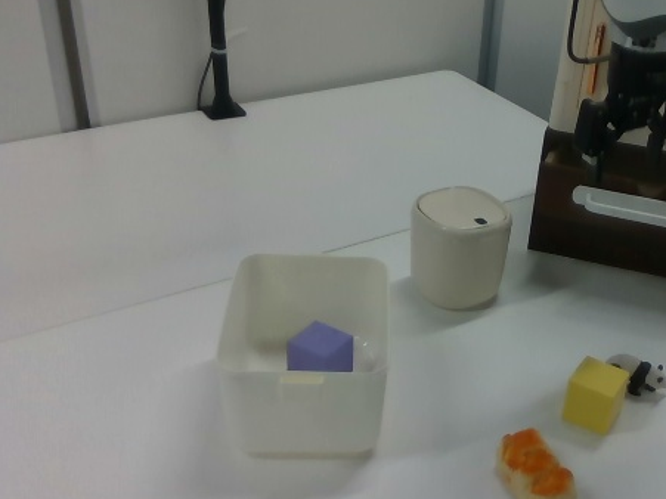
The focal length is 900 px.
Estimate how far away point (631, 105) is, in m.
1.042
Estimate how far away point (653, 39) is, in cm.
96.7
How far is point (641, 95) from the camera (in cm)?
101.3
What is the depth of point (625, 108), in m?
1.040
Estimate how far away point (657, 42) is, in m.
0.969
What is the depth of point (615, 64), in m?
1.014
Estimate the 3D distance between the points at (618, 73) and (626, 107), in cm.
4.5
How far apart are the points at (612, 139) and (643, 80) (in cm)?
8.1
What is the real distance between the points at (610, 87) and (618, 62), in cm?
3.3
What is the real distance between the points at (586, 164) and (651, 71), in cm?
13.8
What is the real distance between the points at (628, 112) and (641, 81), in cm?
4.8
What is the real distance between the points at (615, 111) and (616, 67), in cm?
5.1
